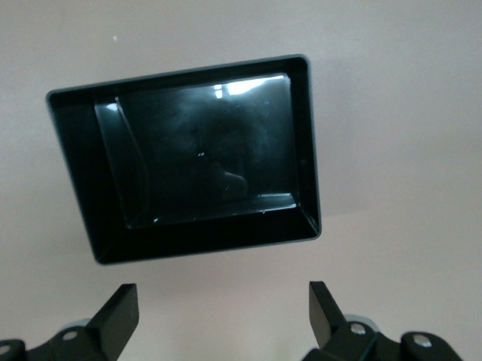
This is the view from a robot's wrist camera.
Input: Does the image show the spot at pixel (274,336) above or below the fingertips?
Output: Below
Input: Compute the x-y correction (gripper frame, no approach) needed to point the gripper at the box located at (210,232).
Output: 3.8cm left and 5.7cm down
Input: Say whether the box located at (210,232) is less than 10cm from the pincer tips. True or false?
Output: False
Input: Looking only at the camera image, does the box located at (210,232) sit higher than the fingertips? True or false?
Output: True
